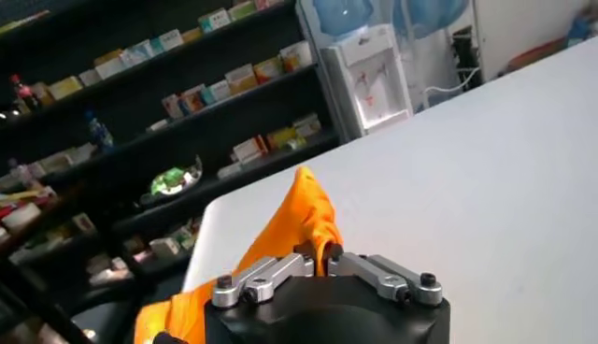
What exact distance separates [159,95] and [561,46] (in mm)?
2389

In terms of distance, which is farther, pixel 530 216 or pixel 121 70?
pixel 121 70

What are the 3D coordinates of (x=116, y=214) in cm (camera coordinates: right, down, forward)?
(-103.5, 21.2, 173.2)

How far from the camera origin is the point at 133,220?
5.387 ft

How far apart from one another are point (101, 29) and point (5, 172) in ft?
3.26

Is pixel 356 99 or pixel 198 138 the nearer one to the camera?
pixel 356 99

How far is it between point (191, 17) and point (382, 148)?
1441 millimetres

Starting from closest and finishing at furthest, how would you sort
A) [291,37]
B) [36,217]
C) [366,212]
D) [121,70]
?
[366,212] < [36,217] < [121,70] < [291,37]

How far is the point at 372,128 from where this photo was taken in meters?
1.56

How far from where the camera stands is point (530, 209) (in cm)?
30.6

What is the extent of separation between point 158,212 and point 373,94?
1277mm

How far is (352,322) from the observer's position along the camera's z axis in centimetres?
13.7

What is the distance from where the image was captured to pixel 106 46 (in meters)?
1.55

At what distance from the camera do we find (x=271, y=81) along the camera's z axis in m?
1.52

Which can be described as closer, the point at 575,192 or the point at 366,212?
the point at 575,192

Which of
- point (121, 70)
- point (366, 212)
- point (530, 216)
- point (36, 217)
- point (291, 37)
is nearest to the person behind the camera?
point (530, 216)

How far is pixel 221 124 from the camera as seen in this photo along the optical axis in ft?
5.86

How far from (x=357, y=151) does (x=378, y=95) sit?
1.06 m

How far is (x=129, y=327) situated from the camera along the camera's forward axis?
61.06 inches

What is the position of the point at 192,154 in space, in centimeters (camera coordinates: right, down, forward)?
(-63.8, -13.2, 183.3)

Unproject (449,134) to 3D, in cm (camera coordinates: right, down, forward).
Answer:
(24.2, -6.9, 49.3)

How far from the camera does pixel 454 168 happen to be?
0.41 metres

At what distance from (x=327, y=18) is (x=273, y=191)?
3.879 ft
